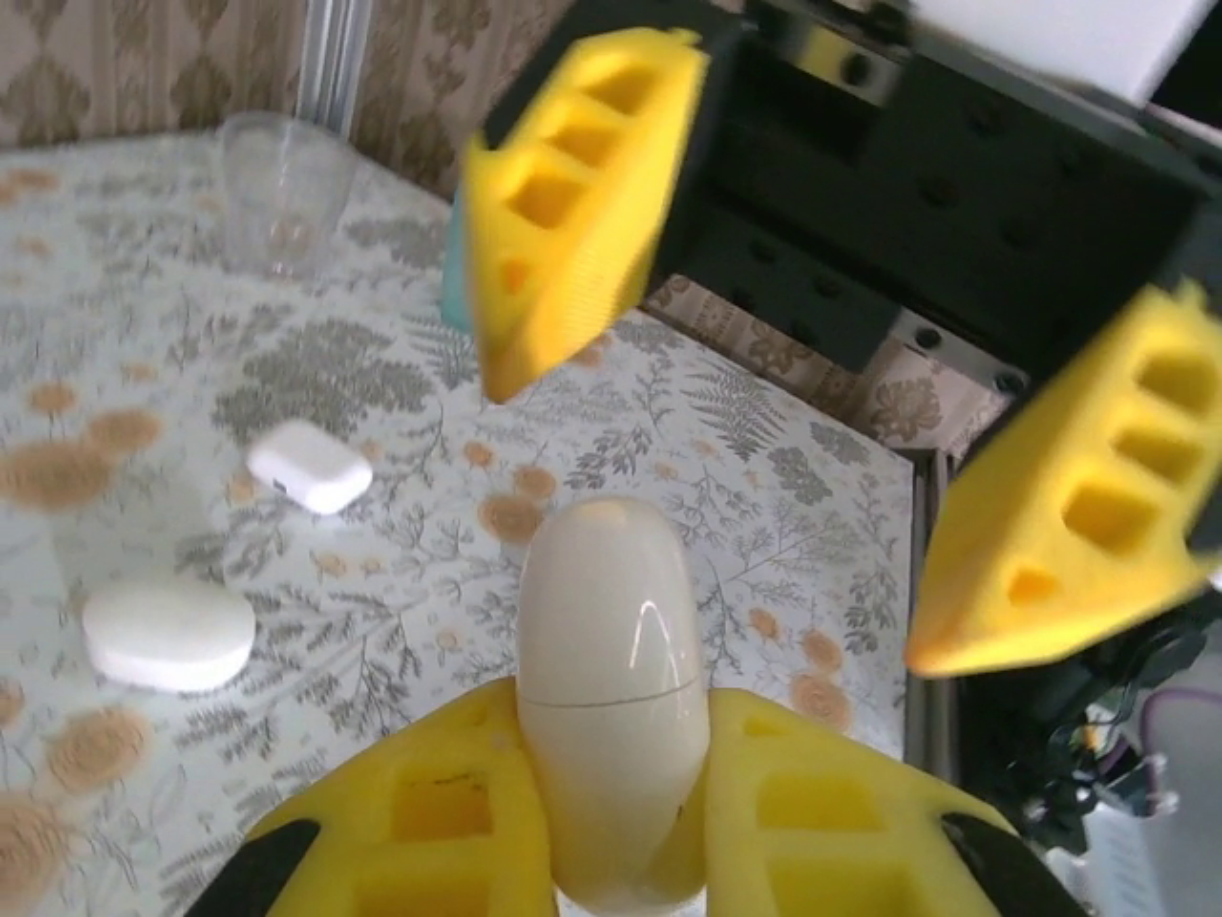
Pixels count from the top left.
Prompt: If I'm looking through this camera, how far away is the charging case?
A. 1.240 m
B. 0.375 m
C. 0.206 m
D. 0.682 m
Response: B.

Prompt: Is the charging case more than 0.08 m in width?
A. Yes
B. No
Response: B.

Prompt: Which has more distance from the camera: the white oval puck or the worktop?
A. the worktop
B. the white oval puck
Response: A.

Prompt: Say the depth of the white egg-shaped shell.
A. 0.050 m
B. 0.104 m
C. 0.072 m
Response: C.

